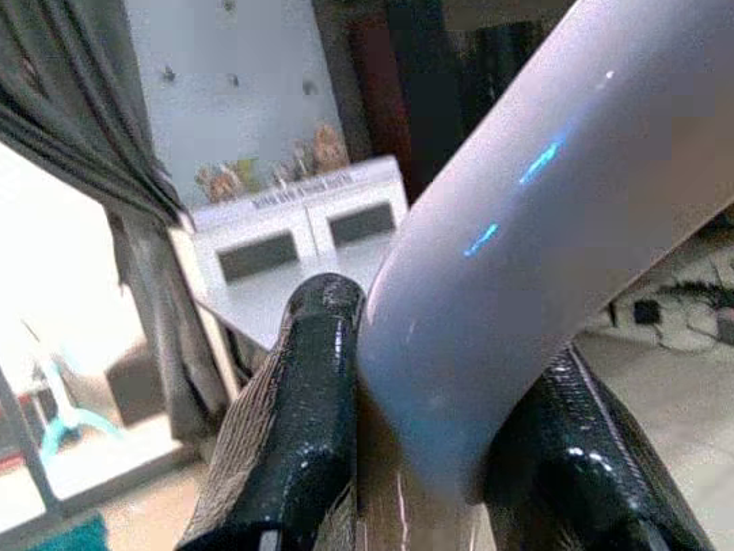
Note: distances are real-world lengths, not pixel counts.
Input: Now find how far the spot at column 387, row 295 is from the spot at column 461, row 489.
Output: roughly 2.9 cm
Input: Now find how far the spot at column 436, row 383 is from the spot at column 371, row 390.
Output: roughly 0.9 cm
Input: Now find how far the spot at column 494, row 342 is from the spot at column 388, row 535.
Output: roughly 3.6 cm
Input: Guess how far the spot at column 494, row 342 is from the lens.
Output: roughly 6.0 cm
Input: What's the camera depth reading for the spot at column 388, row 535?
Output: roughly 7.7 cm
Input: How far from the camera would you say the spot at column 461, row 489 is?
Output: roughly 7.3 cm
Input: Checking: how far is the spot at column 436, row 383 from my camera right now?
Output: roughly 6.3 cm
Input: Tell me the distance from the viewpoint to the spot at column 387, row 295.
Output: roughly 6.5 cm
